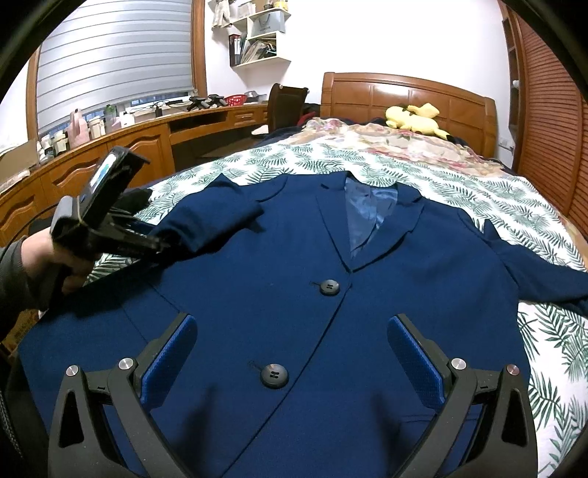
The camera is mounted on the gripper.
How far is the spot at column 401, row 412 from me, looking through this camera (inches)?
4.6 in
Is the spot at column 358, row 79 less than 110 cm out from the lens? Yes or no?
No
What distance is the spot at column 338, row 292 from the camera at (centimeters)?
22.5 cm
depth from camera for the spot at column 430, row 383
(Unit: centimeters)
6.2 cm
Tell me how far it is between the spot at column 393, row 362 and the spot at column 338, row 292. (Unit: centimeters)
9.2 cm
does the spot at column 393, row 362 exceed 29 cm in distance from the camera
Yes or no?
No
